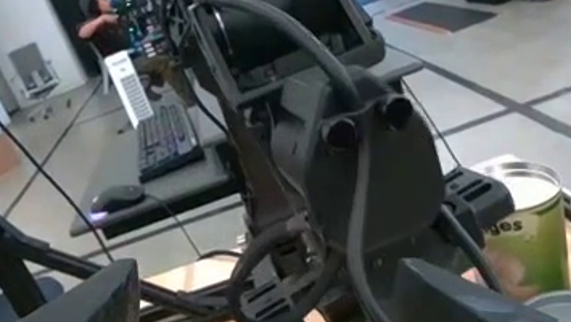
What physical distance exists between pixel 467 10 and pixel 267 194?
5371 mm

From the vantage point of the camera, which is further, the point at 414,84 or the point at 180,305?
the point at 414,84

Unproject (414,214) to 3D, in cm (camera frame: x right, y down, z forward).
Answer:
(5.6, 2.4, 23.8)

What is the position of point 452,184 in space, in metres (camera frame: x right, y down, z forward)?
(0.110, 0.016, 0.361)

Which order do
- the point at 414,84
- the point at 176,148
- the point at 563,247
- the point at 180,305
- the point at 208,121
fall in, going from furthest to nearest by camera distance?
the point at 414,84 > the point at 208,121 > the point at 176,148 > the point at 180,305 > the point at 563,247

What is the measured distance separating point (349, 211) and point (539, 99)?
341.4 cm

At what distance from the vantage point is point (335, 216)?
23.1 cm

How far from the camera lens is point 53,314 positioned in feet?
0.24

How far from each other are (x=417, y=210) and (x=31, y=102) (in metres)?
6.26

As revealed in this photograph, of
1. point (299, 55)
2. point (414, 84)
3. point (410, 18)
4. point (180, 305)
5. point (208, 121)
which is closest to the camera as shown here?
point (299, 55)

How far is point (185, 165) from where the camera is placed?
3.806 ft

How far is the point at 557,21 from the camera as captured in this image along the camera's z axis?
4536mm

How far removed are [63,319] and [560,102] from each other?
138.95 inches

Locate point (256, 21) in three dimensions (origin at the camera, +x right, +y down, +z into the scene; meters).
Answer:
(-0.016, -0.072, 0.274)

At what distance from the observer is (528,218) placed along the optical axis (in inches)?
14.93

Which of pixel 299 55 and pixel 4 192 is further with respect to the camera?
pixel 4 192

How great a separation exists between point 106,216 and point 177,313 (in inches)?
15.59

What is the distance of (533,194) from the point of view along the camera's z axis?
388 mm

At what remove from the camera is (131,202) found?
3.445 feet

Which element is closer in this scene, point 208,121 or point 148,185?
point 148,185

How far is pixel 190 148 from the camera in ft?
3.81

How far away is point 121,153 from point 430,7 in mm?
5121

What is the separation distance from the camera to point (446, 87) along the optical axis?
3.89m
